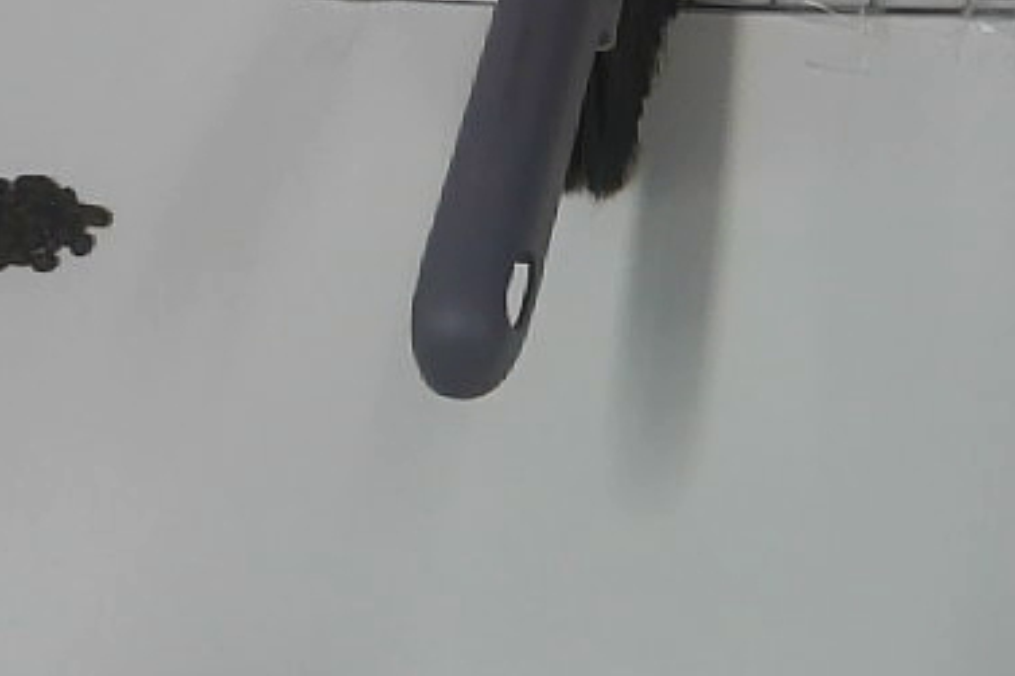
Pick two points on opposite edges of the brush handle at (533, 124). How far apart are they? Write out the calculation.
True size: about 3.0 cm
Endpoints: (466, 105), (574, 137)
Apparent size = sqrt((574 - 466)^2 + (137 - 105)^2) = 113 px
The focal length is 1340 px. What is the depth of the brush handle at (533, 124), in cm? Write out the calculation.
Distance from the camera = focal length * true size / apparent size = 1340 * 3.0 / 113 = 35.6 cm
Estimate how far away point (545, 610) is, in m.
0.454
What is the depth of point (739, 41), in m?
0.518
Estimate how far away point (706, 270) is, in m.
0.489
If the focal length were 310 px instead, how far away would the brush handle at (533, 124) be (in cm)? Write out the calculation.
Distance from the camera = focal length * true size / apparent size = 310 * 3.0 / 113 = 8.2 cm
